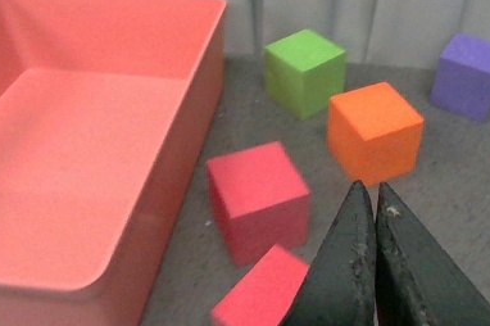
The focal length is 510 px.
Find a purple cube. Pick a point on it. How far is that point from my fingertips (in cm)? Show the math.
Where the fingertips would meet: pixel (367, 200), depth ≈ 10.2 cm
Purple cube: pixel (472, 62), depth ≈ 51.4 cm
Forward = object depth - fingertip depth = 51.4 - 10.2 = 41.2 cm
Right of the fingertips ≈ 14.7 cm
Down from the fingertips ≈ -6.4 cm
Distance = √(forward² + right² + down²) = √(41.2² + 14.7² + (-6.4)²) = 44.2 cm
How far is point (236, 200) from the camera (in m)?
0.356
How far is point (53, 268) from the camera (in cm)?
37.1
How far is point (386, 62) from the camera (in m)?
0.609
